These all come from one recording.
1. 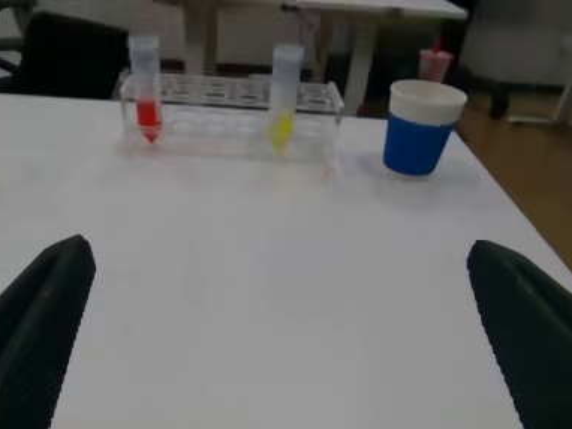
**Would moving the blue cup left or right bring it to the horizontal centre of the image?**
left

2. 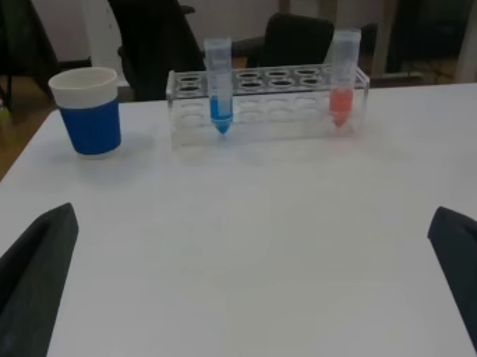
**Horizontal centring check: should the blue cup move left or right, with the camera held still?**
right

